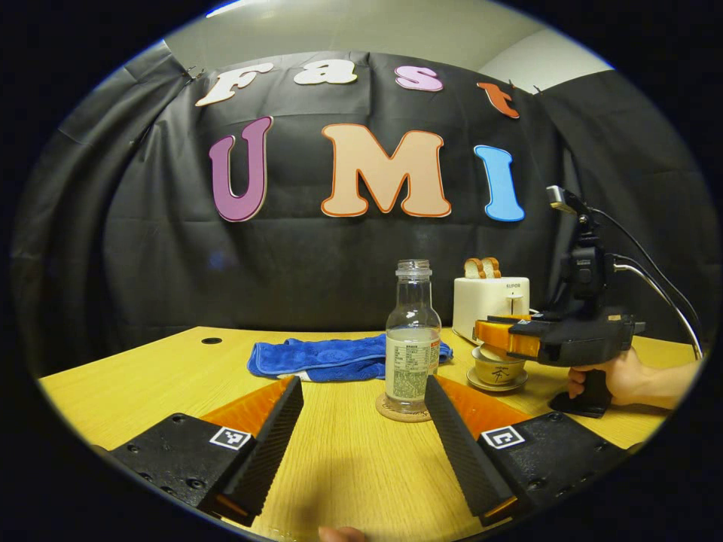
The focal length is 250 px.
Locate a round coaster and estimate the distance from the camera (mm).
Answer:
[403,411], 242 mm

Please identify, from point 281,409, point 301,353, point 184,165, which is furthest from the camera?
point 184,165

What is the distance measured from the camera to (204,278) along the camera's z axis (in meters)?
0.617

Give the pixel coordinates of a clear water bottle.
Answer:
(413,339)

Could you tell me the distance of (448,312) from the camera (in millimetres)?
684

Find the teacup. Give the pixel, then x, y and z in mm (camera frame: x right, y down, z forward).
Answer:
(499, 372), at (185, 153, 257)

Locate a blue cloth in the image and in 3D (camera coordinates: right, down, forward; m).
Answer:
[335, 357], at (-0.046, 0.175, 0.400)

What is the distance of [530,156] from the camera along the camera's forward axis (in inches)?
27.17

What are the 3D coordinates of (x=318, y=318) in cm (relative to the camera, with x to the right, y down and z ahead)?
(-12.1, 15.1, 66.2)

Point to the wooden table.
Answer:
(132, 377)

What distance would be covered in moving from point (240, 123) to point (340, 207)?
517 millimetres

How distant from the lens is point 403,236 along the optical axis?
66.0cm

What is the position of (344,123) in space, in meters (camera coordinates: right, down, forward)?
(-0.054, -0.528, 0.624)

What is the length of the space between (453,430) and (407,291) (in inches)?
7.33

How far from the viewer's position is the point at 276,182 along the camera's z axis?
0.616 m

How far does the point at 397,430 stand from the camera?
8.37 inches

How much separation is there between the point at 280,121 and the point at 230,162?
0.227 metres

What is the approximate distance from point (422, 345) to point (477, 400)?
14.0 cm

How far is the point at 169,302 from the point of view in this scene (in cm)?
59.9

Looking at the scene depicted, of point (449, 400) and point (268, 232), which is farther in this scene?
point (268, 232)

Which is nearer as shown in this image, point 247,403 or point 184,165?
point 247,403

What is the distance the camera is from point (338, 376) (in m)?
0.354
